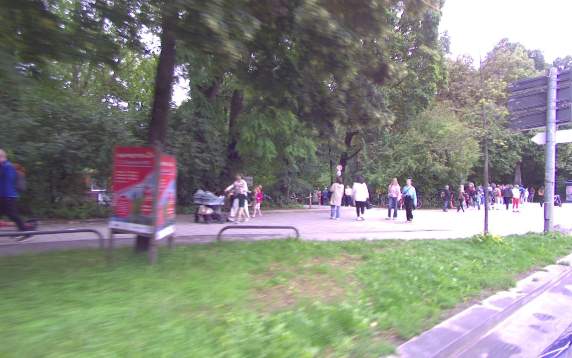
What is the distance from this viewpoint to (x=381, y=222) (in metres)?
13.3

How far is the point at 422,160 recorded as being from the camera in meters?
25.4

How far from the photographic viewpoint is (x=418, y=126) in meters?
29.6

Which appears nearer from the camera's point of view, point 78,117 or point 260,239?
point 260,239

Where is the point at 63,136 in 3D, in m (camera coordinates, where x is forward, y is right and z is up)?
(9.92, -6.56, 1.21)

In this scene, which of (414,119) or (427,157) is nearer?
(427,157)

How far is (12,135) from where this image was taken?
9034 mm

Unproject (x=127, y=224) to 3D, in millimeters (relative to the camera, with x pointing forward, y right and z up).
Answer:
(5061, -2360, -656)

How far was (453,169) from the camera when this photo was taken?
86.1ft

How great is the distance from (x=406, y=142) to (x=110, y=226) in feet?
90.3

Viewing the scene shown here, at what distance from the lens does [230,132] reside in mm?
13706

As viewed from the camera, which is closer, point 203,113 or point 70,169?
point 70,169

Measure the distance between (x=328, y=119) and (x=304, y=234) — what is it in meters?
4.04

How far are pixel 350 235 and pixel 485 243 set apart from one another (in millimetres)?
3072

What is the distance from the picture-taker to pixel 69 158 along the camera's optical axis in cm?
979

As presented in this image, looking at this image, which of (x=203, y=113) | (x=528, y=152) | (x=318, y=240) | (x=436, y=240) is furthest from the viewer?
(x=528, y=152)

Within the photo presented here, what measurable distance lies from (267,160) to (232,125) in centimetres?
191

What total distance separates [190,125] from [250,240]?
656 centimetres

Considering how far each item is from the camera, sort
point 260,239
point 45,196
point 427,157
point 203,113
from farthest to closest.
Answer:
point 427,157 → point 203,113 → point 45,196 → point 260,239

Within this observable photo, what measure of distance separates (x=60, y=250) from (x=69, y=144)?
5572mm

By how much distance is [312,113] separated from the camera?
5.72 meters

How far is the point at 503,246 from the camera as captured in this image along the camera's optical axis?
25.2 feet

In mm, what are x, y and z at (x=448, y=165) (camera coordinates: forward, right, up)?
(23403, 10541, 814)
